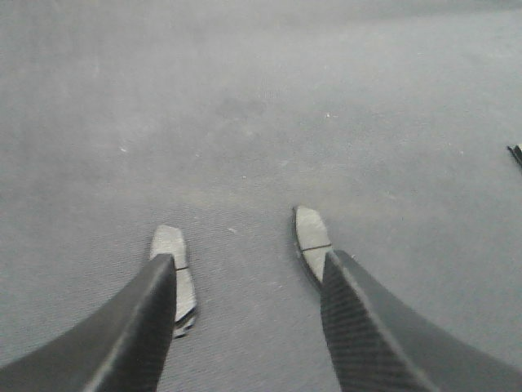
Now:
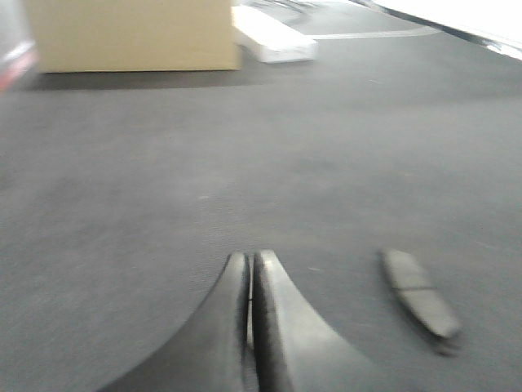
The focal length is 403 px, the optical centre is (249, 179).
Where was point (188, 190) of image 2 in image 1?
[107, 141]
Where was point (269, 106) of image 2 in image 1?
[197, 21]
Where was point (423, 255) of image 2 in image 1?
[331, 208]
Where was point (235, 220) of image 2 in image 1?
[157, 177]
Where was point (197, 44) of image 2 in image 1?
out of view
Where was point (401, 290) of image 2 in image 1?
[303, 250]
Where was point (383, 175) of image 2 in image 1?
[306, 116]
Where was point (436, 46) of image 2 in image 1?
out of view
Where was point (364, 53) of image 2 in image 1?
out of view
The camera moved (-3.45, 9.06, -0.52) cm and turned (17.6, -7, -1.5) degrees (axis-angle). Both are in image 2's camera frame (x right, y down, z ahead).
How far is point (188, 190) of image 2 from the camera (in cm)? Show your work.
Match in image 1: (107, 141)
Lens distortion: small
Without the rotation = (107, 141) rotated by (-17.6, 7, 1.5) degrees = (158, 262)
Parallax in y = 262 - 190 = 72 px
Pixels from centre = 262 - 179 = 83 px
Depth = (focal length × move down - pixels from centre × move ahead) / parallax = (403 × 9.06 - 83 × (-0.52)) / 72 = (3651.18 - (-43.16)) / 72 = 3694.34 / 72 = 51.3 cm
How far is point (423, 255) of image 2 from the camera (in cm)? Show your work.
Match in image 1: (331, 208)
Lens distortion: small
Without the rotation = (331, 208) rotated by (-17.6, 7, 1.5) degrees = (390, 346)
Parallax in y = 346 - 255 = 91 px
Pixels from centre = 346 - 179 = 167 px
Depth = (focal length × move down - pixels from centre × move ahead) / parallax = (403 × 9.06 - 167 × (-0.52)) / 91 = (3651.18 - (-86.84)) / 91 = 3738.02 / 91 = 41.1 cm
